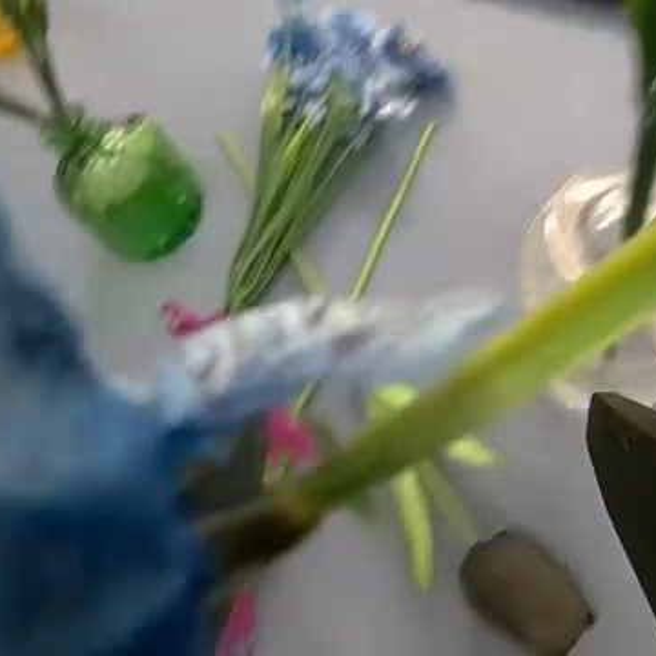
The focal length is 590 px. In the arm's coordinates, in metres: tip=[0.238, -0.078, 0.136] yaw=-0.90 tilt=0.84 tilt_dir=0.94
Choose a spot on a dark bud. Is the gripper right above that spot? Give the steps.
Dark bud: at (525, 598)
Spot straight below the gripper: (516, 519)
Offset right in the image ≈ 0.003 m
Offset up in the image ≈ -0.029 m
Image right, in the arm's axes = (cos(yaw), sin(yaw)) = (cos(-0.90), sin(-0.90)) = (0.622, -0.783)
Image up, in the arm's axes = (-sin(yaw), cos(yaw)) = (0.783, 0.622)
Move = offset right · image right + offset up · image up = 0.003 · (0.622, -0.783) + (-0.029) · (0.783, 0.622) = (-0.021, -0.020) m
New position = tip + move = (0.238, -0.078) + (-0.021, -0.020) = (0.217, -0.098) m
Distance to move = √((-0.021)² + (-0.020)²) = 0.029 m
Lined up (within 0.02 m)? 0.029 ≥ 0.02, so no
